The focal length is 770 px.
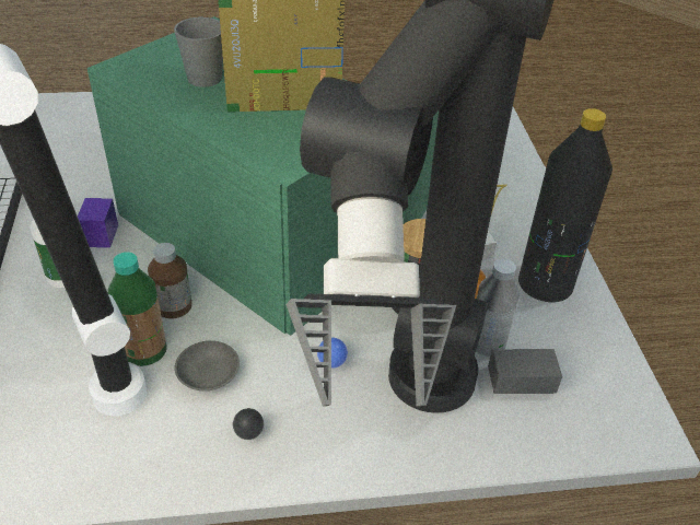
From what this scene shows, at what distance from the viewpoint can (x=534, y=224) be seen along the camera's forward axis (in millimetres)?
1144

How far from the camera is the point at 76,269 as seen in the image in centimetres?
84.5

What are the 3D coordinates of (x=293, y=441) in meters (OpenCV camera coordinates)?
(-0.073, 0.231, 0.994)

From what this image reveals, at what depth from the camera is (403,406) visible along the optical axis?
3.415 feet

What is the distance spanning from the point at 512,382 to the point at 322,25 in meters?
0.537

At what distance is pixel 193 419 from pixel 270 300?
201 millimetres

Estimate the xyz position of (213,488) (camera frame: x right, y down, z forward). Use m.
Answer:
(-0.166, 0.276, 0.940)

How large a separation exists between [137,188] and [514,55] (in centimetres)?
71.8

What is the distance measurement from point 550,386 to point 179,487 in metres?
0.507

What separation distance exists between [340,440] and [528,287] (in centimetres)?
40.3

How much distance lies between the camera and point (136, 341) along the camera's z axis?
40.99 inches

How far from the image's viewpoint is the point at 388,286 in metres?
0.679

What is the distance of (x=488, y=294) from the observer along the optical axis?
41.09 inches

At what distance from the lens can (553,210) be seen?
1.090 meters

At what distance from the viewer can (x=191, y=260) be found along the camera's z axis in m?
1.216

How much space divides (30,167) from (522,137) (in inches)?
41.07

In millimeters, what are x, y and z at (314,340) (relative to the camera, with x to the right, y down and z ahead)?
(-52, 114, 1122)

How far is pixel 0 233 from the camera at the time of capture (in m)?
1.247
